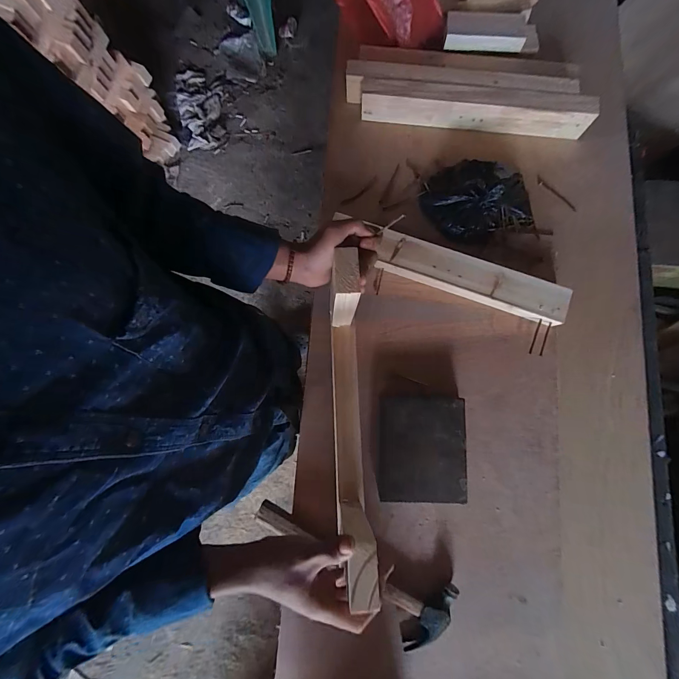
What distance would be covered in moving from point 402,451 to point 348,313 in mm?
243

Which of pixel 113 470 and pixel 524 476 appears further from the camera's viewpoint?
pixel 524 476

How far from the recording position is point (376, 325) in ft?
1.874

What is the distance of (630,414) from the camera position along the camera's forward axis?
543 millimetres

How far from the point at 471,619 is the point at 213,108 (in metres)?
1.909

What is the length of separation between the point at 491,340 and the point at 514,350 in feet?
0.136

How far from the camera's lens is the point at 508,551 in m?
0.520

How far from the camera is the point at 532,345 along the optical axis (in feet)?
1.807

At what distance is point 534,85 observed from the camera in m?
0.570

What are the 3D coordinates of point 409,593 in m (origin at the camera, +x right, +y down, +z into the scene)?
(0.108, 0.382, 0.499)

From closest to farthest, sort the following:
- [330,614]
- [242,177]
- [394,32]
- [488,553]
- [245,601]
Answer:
1. [330,614]
2. [488,553]
3. [394,32]
4. [245,601]
5. [242,177]

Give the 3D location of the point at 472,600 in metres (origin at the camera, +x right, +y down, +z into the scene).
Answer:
(0.210, 0.406, 0.513)

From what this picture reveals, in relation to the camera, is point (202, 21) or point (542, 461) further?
point (202, 21)

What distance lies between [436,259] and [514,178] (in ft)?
0.746

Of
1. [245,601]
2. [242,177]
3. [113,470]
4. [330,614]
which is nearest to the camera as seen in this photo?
[113,470]

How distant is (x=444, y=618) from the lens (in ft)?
1.600

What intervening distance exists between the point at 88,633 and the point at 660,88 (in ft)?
7.101

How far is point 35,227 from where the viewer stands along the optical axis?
6.66 inches

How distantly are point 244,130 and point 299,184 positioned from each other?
1.248 feet

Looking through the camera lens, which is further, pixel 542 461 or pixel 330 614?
pixel 542 461

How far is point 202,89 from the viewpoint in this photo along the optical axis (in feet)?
4.757

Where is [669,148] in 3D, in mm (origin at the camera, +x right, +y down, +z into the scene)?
(1315, -759, 1220)

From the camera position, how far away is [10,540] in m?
0.167
